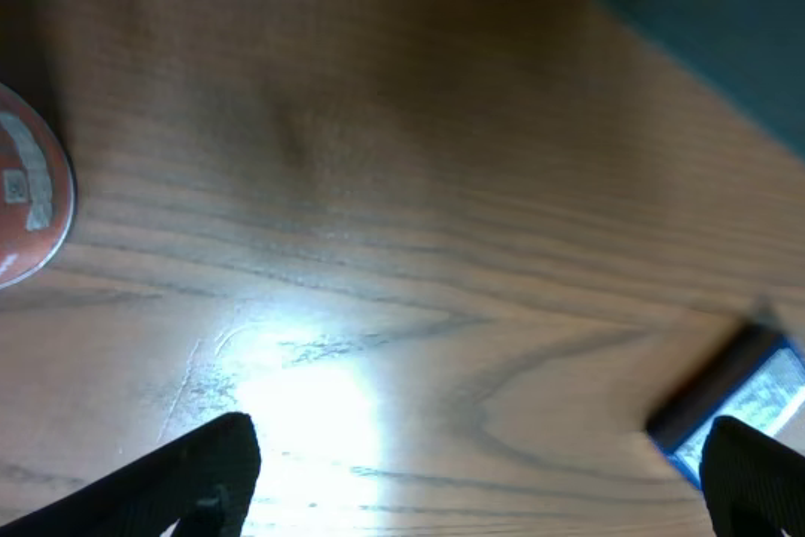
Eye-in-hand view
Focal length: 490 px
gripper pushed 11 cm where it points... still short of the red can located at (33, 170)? no
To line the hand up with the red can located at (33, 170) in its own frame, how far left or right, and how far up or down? It's 12.0 cm to the left and 3.9 cm up.
